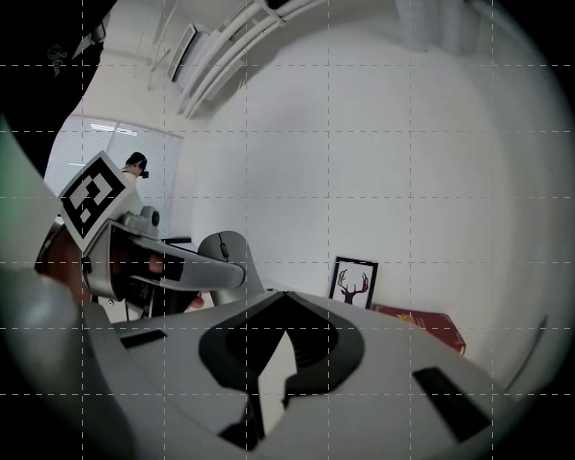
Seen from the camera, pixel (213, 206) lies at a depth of 117.9 cm.
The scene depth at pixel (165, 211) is 152.4 cm.
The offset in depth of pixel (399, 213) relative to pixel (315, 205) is -18.9 cm.
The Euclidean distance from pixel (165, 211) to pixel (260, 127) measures 176.6 cm.
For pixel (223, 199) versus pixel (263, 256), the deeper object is pixel (223, 199).
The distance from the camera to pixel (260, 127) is 82.6 cm.
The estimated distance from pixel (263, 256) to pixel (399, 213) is 66.2 cm.
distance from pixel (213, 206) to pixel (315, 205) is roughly 104.3 cm
